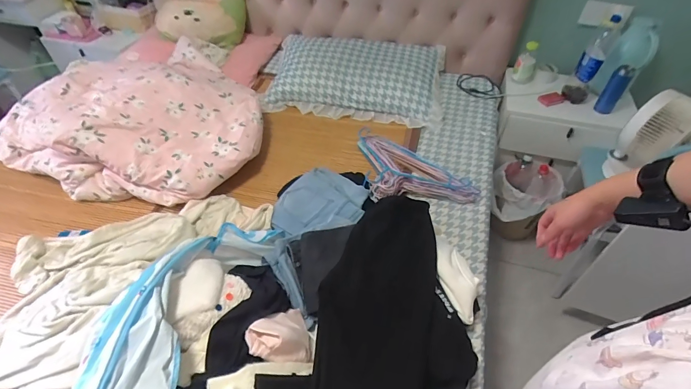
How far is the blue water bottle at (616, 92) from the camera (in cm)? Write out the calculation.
Edges: (629, 65), (598, 113)
Real size ≈ 21.5 cm
Size in pixels = √((629 − 598)² + (113 − 65)²) = 57 px
Focal length ≈ 360 px
Distance from the camera = focal length × real size ÷ size in pixels = 360 × 21.5 ÷ 57 = 135.8 cm
